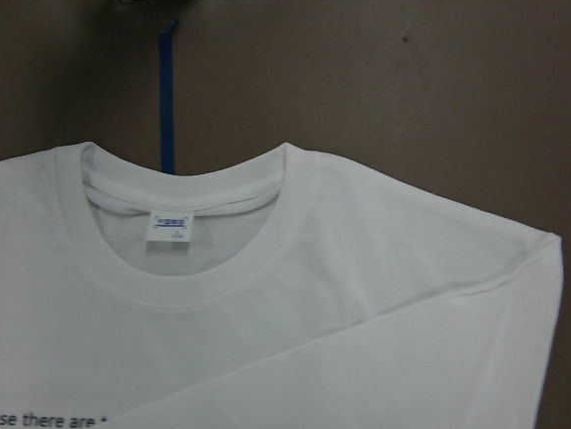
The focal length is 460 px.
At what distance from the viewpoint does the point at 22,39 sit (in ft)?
1.19

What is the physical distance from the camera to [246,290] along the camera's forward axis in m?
0.32

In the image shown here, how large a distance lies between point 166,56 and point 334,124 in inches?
5.54

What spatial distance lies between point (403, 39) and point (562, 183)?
0.16 metres

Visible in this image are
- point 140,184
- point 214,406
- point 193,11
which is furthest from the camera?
point 193,11

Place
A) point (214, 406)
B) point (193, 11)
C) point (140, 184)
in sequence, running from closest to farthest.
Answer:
point (214, 406)
point (140, 184)
point (193, 11)

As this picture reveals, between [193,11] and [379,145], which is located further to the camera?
[193,11]

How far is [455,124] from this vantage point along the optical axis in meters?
0.34

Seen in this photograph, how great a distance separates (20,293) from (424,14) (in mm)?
366

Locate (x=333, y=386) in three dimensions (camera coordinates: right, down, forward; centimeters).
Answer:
(3.2, 11.7, 31.1)

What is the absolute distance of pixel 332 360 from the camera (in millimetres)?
314

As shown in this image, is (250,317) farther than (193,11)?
No

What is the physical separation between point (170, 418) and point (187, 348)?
47 mm

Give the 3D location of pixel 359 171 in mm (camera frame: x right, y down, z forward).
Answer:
(55, -31, 336)

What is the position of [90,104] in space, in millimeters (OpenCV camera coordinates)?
(-149, -84, 352)

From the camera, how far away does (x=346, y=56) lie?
35.1 cm

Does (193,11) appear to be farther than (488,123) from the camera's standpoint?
Yes

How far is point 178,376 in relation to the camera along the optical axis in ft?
1.03

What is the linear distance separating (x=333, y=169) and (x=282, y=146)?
42mm

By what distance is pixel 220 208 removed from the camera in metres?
0.34

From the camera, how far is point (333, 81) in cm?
34.8

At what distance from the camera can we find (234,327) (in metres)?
0.32

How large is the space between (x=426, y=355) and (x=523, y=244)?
104 mm
